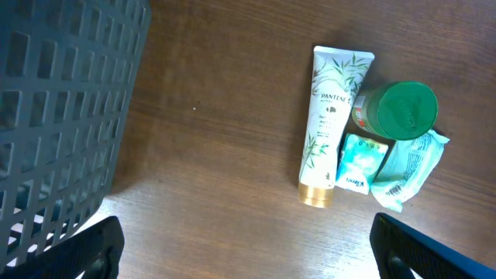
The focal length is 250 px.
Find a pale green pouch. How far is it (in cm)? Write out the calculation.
Pixel: (364, 151)
Opposite edges: (352, 190), (368, 139)
Size in the image = sqrt((368 - 352)^2 + (190 - 139)^2) = 53 px
Physical size: about 7.4 cm
Distance = focal length * physical size / size in the image = 250 * 7.4 / 53 = 34.9 cm
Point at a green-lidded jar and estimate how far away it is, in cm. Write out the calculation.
Pixel: (395, 108)
Opposite edges: (394, 82), (394, 139)
Size in the image = 139 - 82 = 57 px
Physical size: about 6.2 cm
Distance = focal length * physical size / size in the image = 250 * 6.2 / 57 = 27.2 cm
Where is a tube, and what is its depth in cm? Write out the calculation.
Pixel: (342, 65)
Opposite edges: (323, 207), (344, 50)
Size in the image = sqrt((344 - 323)^2 + (207 - 50)^2) = 158 px
Physical size: about 21.0 cm
Distance = focal length * physical size / size in the image = 250 * 21.0 / 158 = 33.2 cm
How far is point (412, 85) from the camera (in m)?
0.268
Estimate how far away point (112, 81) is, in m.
0.286
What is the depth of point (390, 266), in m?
0.082
